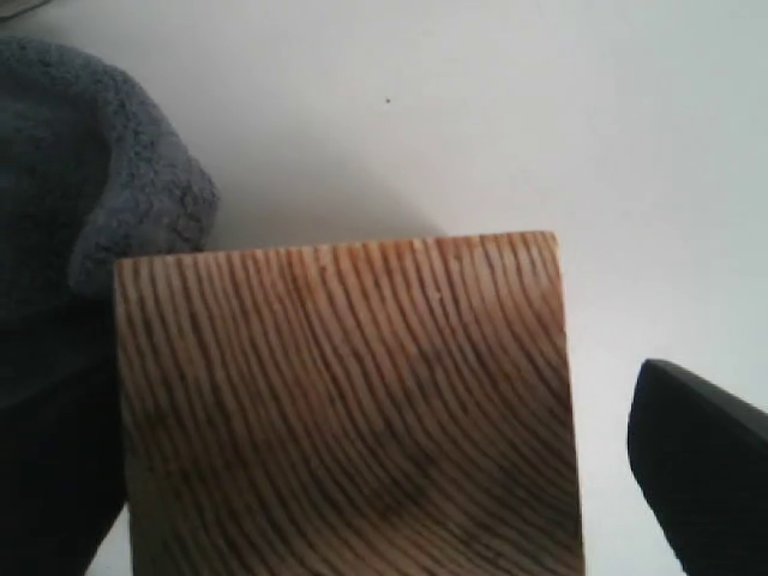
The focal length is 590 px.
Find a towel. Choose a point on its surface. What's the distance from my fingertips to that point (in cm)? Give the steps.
Where the fingertips would meet: at (390, 431), depth ≈ 12.0 cm
Towel: at (83, 180), depth ≈ 14.9 cm
Ahead = object depth − fingertip depth = 14.9 − 12.0 = 2.9 cm
Right of the fingertips ≈ -7.7 cm
Down from the fingertips ≈ -5.5 cm
Straight-line distance = √(ahead² + right² + down²) = √(2.9² + (-7.7)² + (-5.5)²) = 9.9 cm
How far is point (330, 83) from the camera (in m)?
0.186
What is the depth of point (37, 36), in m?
0.174
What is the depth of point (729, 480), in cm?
9.0
